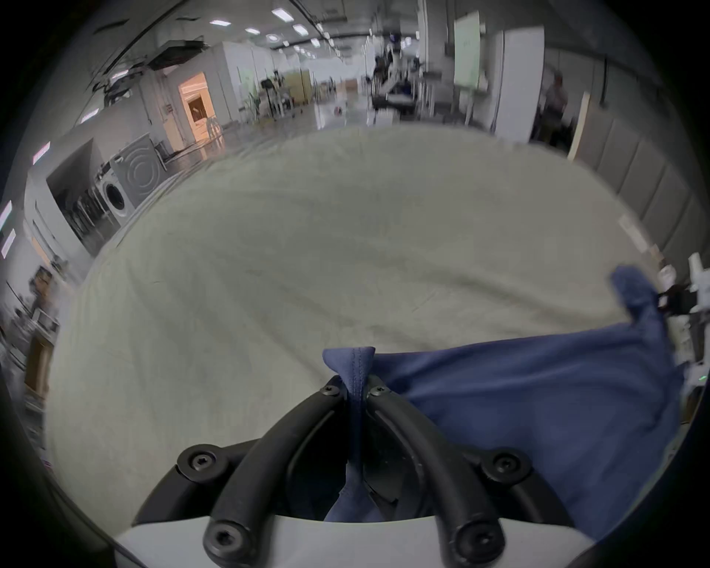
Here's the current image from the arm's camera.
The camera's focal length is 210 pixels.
Find the distance between the point at <236, 344> and the camera. Reply in plain English.
Maybe 15.7 centimeters.

What depth does the camera see the point at <409, 223> at? Reply in plain English.
The point at <409, 223> sits about 24.6 centimeters away.

Determine the distance from the point at <260, 397> to the point at <529, 259>. Reply in plain English.
Looks like 32.6 centimeters.

In this photo, does the point at <350, 198> lie less than 10 centimeters from the point the shot was taken from?
No

distance camera the point at <529, 259>
Reply in plain English.
Roughly 21.0 centimeters from the viewpoint.

In terms of distance to the camera, which is greater: the point at <260, 397> or the point at <528, 216>? Reply in plain English.
The more distant is the point at <528, 216>.

Quick check: how far is the point at <236, 344> from the point at <528, 216>? Reply in plain English.
They're about 45.2 centimeters apart.

Along the viewing direction, how far away is the point at <342, 186>? Reply in plain English.
Looks like 31.1 centimeters.

